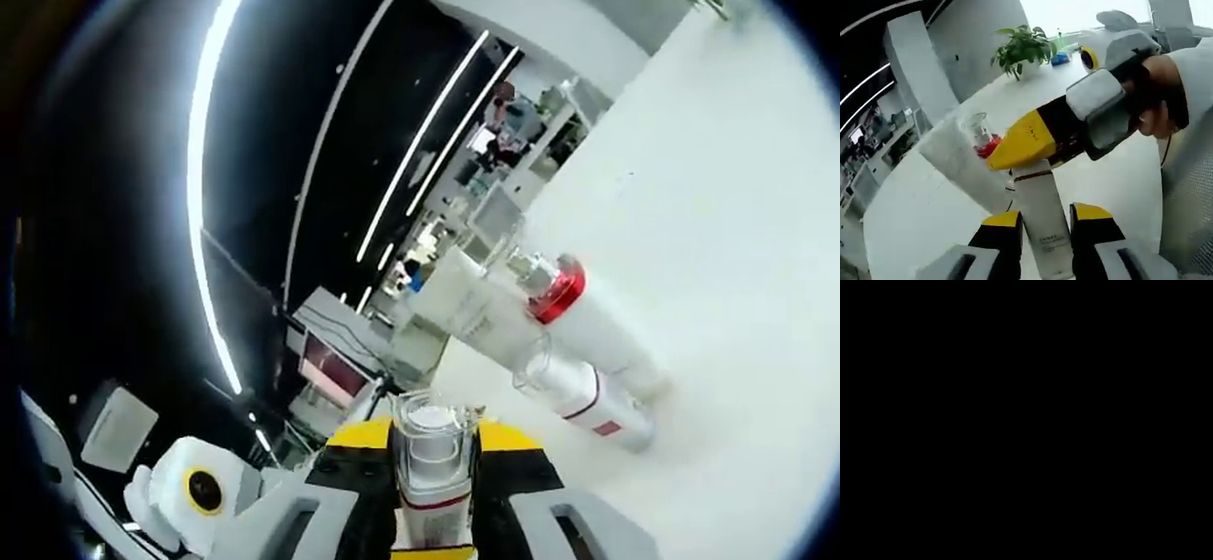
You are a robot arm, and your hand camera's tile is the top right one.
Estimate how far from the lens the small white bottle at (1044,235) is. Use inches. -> Its depth is about 3.7 inches.
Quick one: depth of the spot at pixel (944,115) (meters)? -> The depth is 2.749 meters.
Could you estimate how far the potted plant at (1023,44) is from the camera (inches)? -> I'd say 30.4 inches.
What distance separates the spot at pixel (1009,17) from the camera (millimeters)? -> Roughly 2035 millimeters from the viewpoint.
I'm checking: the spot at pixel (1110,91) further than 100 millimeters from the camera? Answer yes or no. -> no
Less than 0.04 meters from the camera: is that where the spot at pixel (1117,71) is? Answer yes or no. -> no
